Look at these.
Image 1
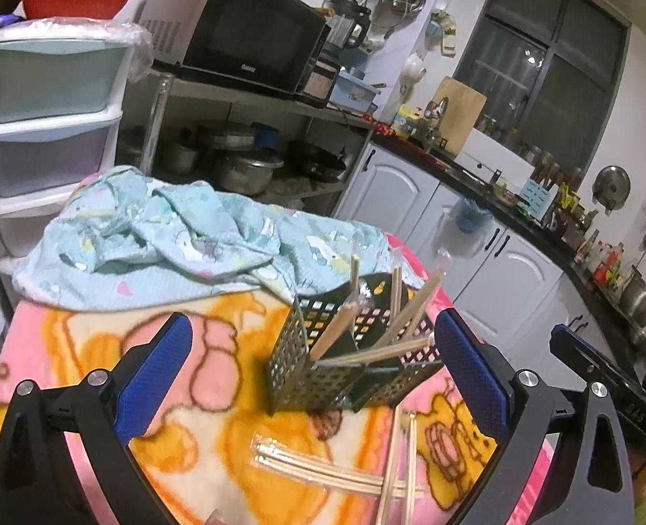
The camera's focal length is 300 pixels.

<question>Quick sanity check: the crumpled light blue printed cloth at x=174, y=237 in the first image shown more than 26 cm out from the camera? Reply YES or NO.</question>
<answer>YES.</answer>
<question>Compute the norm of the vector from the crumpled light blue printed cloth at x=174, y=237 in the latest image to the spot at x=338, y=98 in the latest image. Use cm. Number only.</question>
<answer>99.7</answer>
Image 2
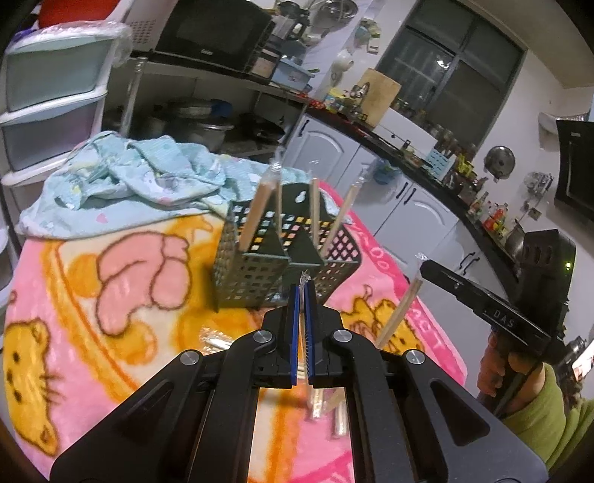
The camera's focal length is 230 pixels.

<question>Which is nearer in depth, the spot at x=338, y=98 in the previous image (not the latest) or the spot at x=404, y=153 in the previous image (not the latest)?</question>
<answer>spot at x=338, y=98 in the previous image (not the latest)</answer>
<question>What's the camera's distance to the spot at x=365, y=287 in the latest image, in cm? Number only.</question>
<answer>43.6</answer>
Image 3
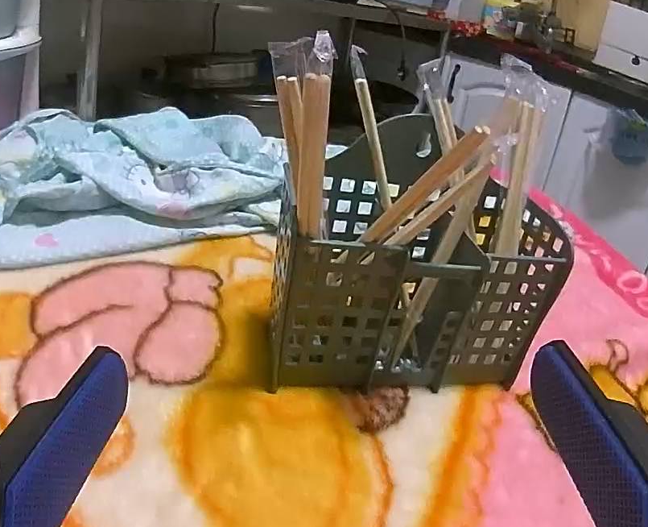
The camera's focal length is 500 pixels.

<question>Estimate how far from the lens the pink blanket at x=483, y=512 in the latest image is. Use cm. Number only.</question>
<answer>23.7</answer>
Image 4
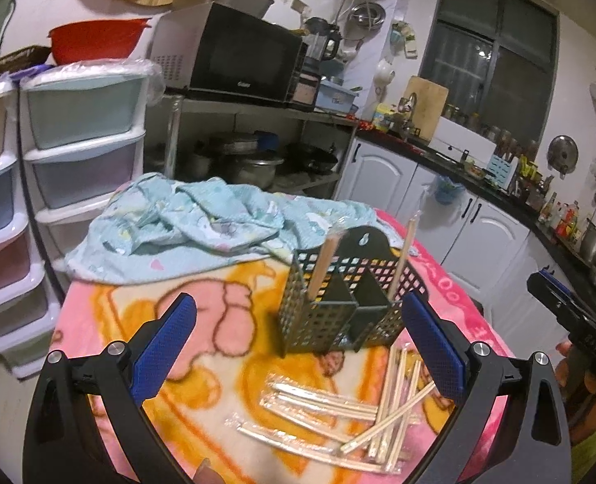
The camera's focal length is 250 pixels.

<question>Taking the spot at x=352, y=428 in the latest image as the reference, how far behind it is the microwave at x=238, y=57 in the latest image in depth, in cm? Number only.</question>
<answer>32.4</answer>
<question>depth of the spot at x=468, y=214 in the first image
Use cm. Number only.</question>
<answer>122.9</answer>
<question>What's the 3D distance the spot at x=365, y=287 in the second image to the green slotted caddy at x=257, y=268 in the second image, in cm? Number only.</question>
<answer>26.7</answer>
